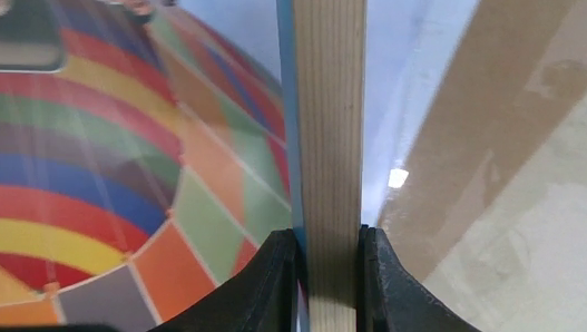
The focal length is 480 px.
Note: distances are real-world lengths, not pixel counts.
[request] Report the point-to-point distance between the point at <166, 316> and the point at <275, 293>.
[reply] approximately 13.5 cm
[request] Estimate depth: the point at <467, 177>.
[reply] approximately 20.6 cm
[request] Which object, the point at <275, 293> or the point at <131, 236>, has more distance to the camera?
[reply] the point at <131, 236>
